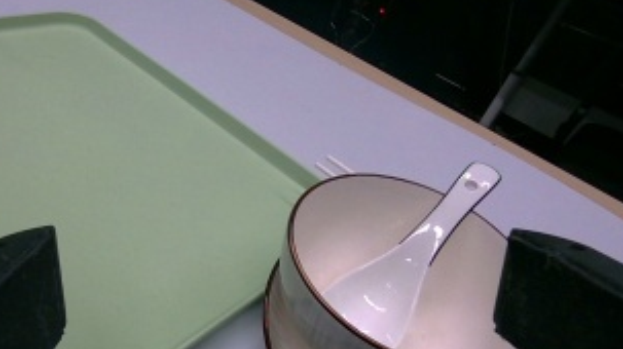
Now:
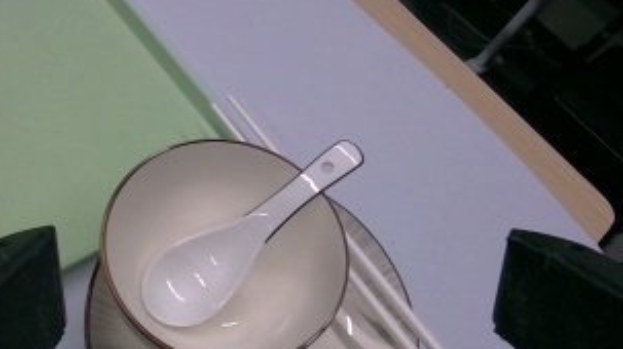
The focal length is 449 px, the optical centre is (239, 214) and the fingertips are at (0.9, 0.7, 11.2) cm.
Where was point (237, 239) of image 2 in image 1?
[402, 264]
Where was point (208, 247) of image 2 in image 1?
[374, 277]
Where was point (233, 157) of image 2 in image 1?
[373, 190]
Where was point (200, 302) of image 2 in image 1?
[382, 330]
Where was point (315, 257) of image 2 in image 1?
[473, 282]
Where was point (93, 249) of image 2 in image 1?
[250, 297]
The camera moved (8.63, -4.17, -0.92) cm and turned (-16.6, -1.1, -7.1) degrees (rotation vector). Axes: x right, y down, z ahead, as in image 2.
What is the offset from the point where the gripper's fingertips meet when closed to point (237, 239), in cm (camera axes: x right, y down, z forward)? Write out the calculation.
In image 1: (402, 264)
Lens distortion: small
Without the rotation = (402, 264) rotated by (16.6, 1.1, 7.1) degrees = (413, 154)
Parallax in x = 413 - 237 = 176 px
Pixels from centre = 413 - 239 = 174 px
Depth = (focal length * move right - pixels from centre * move ahead) / parallax = (449 * 8.63 - 174 * (-0.92)) / 176 = (3874.87 - (-160.08)) / 176 = 4034.95 / 176 = 22.9 cm
Right of the camera = (x - centre x) * depth / focal length = (237 - 239) * 22.9 / 449 = -0.1 cm
Down from the camera = (y - centre y) * depth / focal length = (239 - 214) * 22.9 / 449 = 1.3 cm
Offset = (right, down, depth) - fingertips = (-0.1, 1.3, 22.9) - (0.9, 0.7, 11.2) = (-1.0, 0.6, 11.7) cm
Is that point where the fingertips would close? no
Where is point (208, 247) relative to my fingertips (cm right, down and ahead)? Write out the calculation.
In image 1: (374, 277)
Lens distortion: small
Without the rotation = (374, 277) rotated by (16.6, 1.1, 7.1) degrees = (382, 163)
Parallax in x = 382 - 208 = 174 px
Pixels from centre = 382 - 239 = 143 px
Depth = (focal length * move right - pixels from centre * move ahead) / parallax = (449 * 8.63 - 143 * (-0.92)) / 174 = (3874.87 - (-131.56)) / 174 = 4006.43 / 174 = 23.0 cm
Right of the camera = (x - centre x) * depth / focal length = (208 - 239) * 23.0 / 449 = -1.6 cm
Down from the camera = (y - centre y) * depth / focal length = (247 - 214) * 23.0 / 449 = 1.7 cm
Offset = (right, down, depth) - fingertips = (-1.6, 1.7, 23.0) - (0.9, 0.7, 11.2) = (-2.5, 1.0, 11.8) cm
Is that point where the fingertips would close? no
